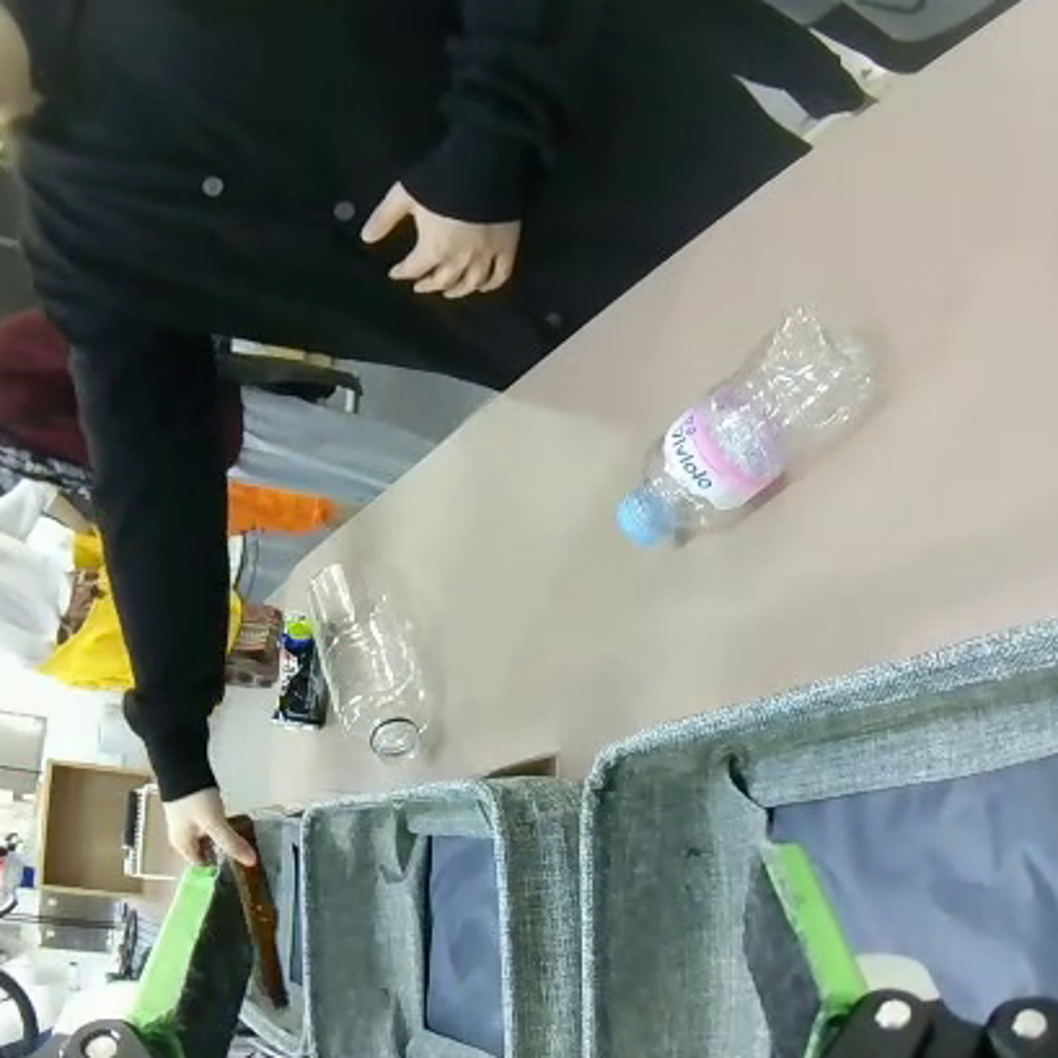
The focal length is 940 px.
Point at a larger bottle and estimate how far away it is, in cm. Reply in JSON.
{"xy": [805, 386], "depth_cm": 41.7}
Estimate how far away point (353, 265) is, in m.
0.695
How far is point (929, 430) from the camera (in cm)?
38.6
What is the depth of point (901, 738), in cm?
36.9
